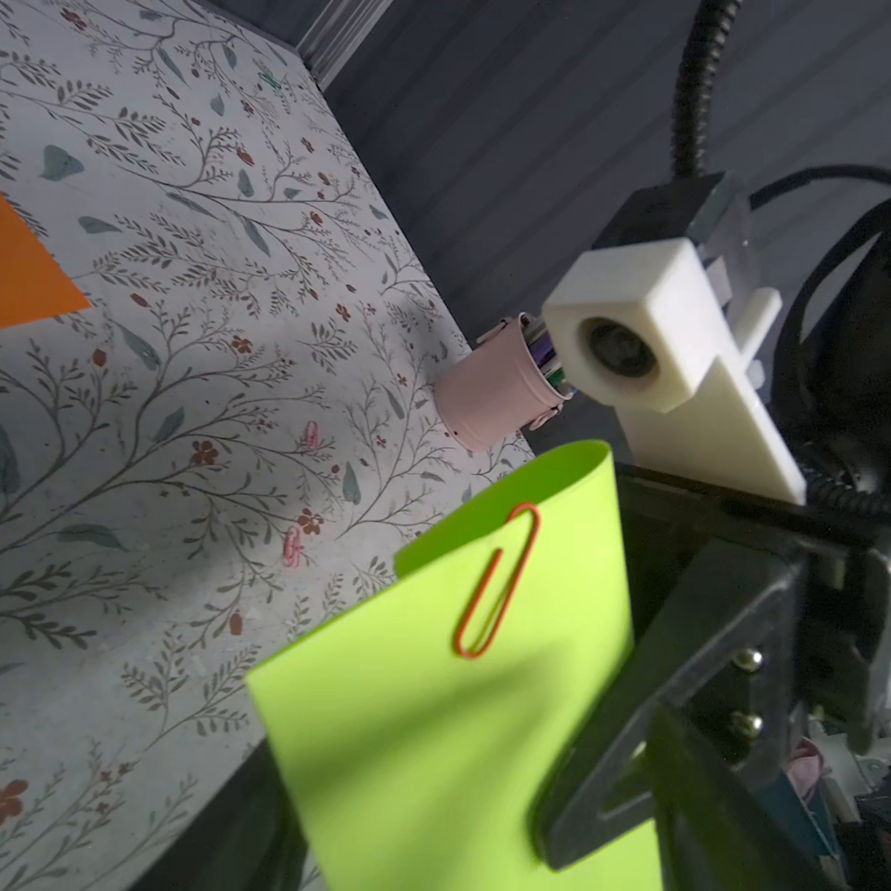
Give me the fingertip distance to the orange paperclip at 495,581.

31 millimetres.

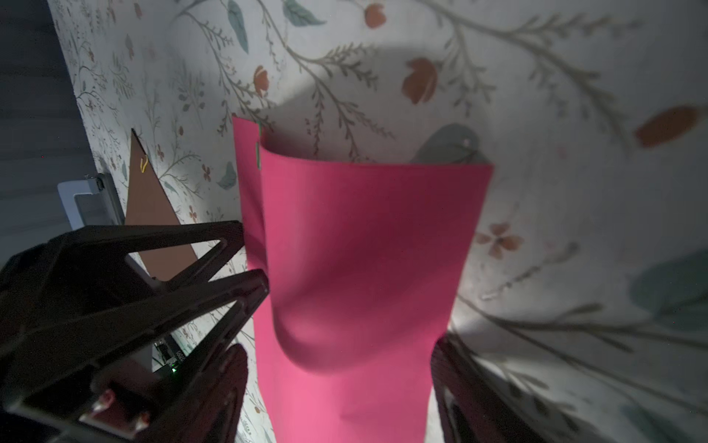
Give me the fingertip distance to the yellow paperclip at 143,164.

277 millimetres.

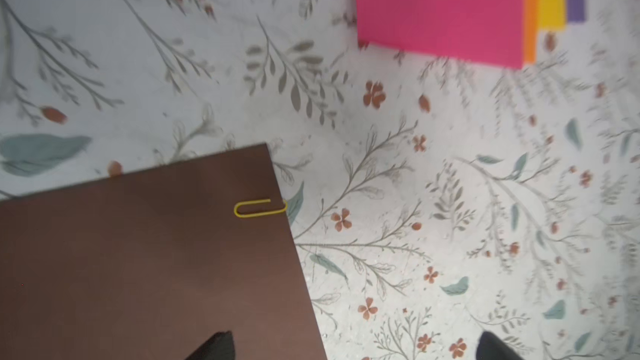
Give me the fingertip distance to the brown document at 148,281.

113 millimetres.

